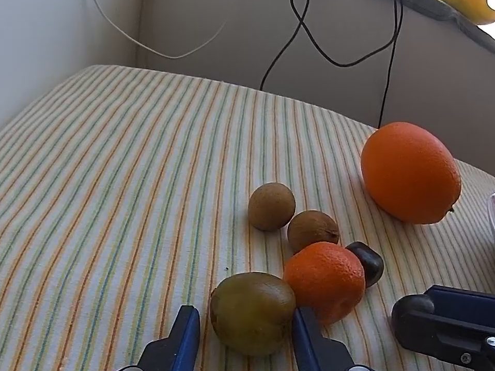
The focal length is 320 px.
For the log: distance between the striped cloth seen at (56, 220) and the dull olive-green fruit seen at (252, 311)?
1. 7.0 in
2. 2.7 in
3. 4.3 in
3. 4.3 in

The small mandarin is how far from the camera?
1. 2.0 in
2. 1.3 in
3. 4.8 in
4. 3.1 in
3. 4.8 in

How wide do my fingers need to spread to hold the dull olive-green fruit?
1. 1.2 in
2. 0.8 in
1. 1.2 in

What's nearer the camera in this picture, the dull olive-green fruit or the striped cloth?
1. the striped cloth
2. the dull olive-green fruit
2. the dull olive-green fruit

